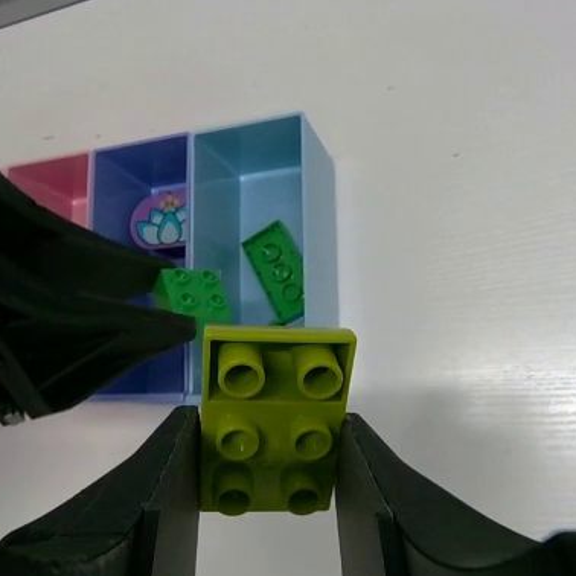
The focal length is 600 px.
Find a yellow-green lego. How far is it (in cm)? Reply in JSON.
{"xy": [276, 406], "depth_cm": 12.9}
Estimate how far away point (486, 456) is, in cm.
35.6
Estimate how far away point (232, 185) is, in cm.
41.6
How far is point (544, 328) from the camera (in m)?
0.353
